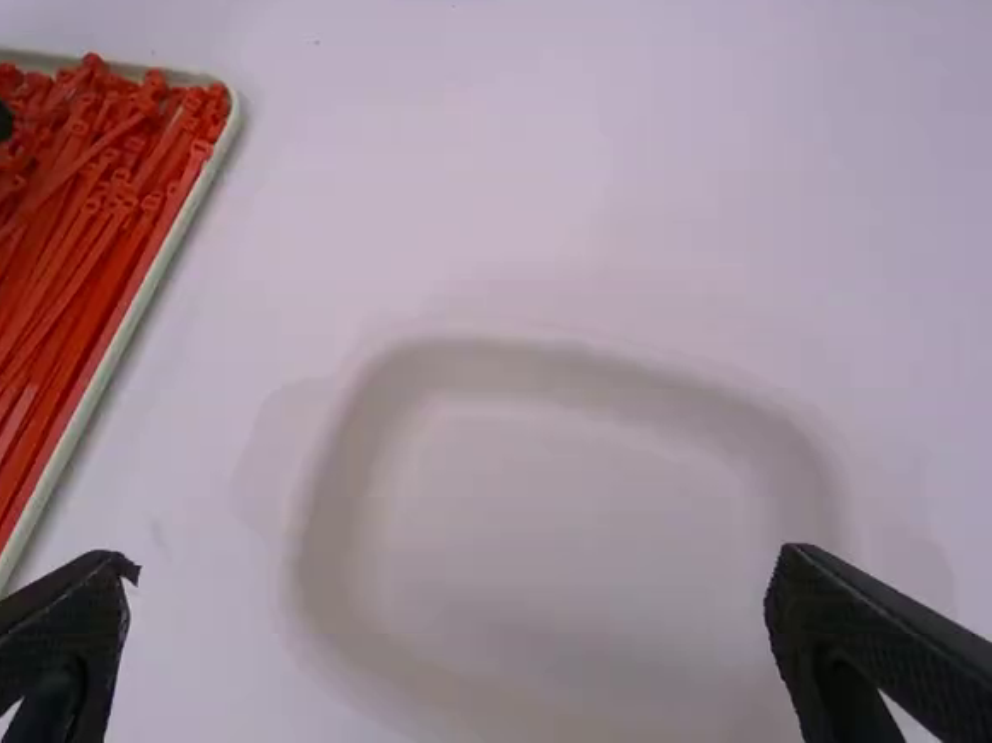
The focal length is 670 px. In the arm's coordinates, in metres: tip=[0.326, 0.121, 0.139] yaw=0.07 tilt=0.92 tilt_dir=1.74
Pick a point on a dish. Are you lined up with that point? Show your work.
Dish: at (566, 489)
Where the gripper would land if lowered vertically: (512, 640)
Gap right in the picture ≈ 0.024 m
Gap up in the picture ≈ 0.055 m
Picture right, in the arm's axes = (cos(yaw), sin(yaw)) = (cos(0.07), sin(0.07)) = (0.998, 0.070)
Picture up, in the arm's axes = (-sin(yaw), cos(yaw)) = (-0.070, 0.998)
Move = gap right × picture right + gap up × picture up = 0.024 × (0.998, 0.070) + 0.055 × (-0.070, 0.998) = (0.020, 0.057) m
Goal = tip + move = (0.326, 0.121) + (0.020, 0.057) = (0.346, 0.178) m
Distance to move = √(0.020² + 0.057²) = 0.060 m
Lined up (within 0.02 m)? 0.060 ≥ 0.02, so no
